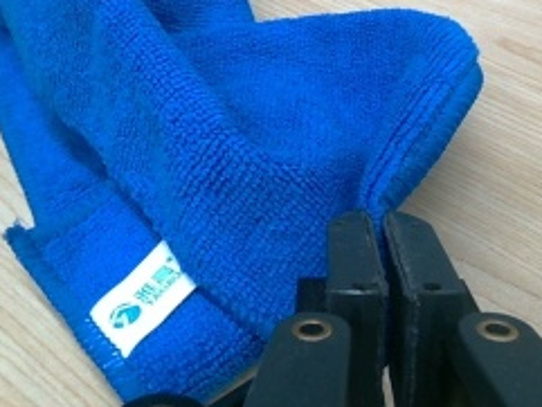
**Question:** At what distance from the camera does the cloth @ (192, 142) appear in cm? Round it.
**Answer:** ~13 cm.

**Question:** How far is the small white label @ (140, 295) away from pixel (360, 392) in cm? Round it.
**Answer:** ~7 cm.

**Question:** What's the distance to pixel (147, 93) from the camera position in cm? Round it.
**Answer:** ~15 cm.

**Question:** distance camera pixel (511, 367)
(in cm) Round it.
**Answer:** ~6 cm.

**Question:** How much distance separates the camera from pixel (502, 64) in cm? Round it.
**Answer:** ~19 cm.

